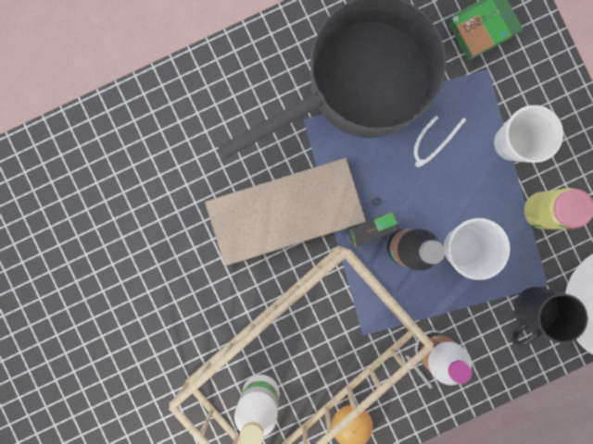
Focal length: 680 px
What's the distance from my viewpoint to point (275,207)? Answer: 108.6 cm
What's the depth to point (448,393)? Answer: 111.8 cm
Looking at this photo, would you say the bottle at pixel (257,409) is nearer to the camera than the cup at pixel (477,249)? Answer: yes
Along the viewing direction, how far away is the box at pixel (484,26)? Answer: 109.4 cm
Is point (309,276) less than 70 cm away from where the picture was taken? Answer: no
Give me the range from the camera to point (519,250). Answer: 111.9 cm
